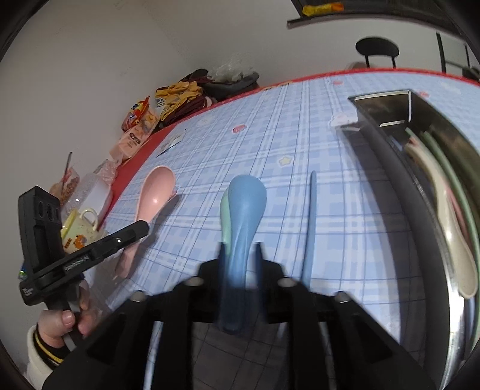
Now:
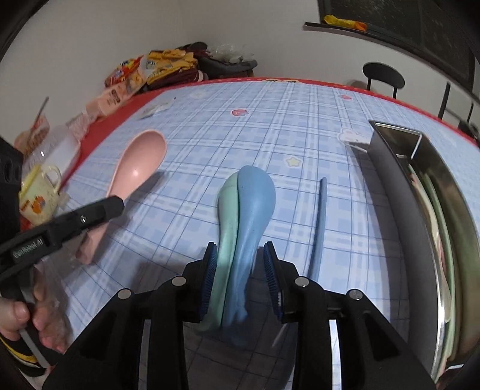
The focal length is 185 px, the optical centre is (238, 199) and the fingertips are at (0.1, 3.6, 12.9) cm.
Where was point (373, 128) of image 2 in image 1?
[354, 104]
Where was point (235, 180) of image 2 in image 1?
[227, 191]
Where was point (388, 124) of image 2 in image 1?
[369, 94]
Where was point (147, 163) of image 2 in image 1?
[163, 191]
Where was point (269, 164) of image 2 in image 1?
[263, 168]
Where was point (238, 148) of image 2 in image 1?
[238, 162]
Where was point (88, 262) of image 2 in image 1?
[123, 277]
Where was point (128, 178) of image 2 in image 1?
[150, 206]
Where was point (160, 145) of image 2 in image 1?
[170, 175]
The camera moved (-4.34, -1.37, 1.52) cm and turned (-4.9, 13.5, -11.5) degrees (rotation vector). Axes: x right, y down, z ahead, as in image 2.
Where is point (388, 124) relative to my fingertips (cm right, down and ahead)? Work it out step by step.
Same point in image 1: (369, 94)
Lens distortion: too large to triangulate
Depth by eye ≈ 14.8 cm
Right of the camera ≈ 17.4 cm
Down from the camera ≈ -8.7 cm
From the fingertips = (right, down, depth) - fingertips = (17.4, -8.7, 14.8) - (0.1, 3.6, 12.9) = (17.3, -12.3, 1.9) cm
If I closed now, would that point be between the fingertips? no
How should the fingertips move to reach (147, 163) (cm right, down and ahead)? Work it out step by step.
Same point in image 1: (163, 191)
Lens distortion: large, but it has little effect on this depth
With the camera's turn undone = (163, 191) rotated by (4.9, -13.5, 11.5) degrees = (110, 151)
Parallax in x = 110 - 147 = -37 px
Pixels from centre = 110 - 238 = -128 px
Depth = (focal length × move right - pixels from centre × move ahead) / parallax = (185 × (-4.34) - (-128) × 1.52) / (-37) = (-802.9 - (-194.56)) / (-37) = -608.34 / (-37) = 16.4 cm
Right of the camera ≈ -9.0 cm
Down from the camera ≈ -3.5 cm
From the fingertips = (right, down, depth) - fingertips = (-9.0, -3.5, 16.4) - (0.1, 3.6, 12.9) = (-9.1, -7.1, 3.5) cm
If I closed now, would that point be between the fingertips? no
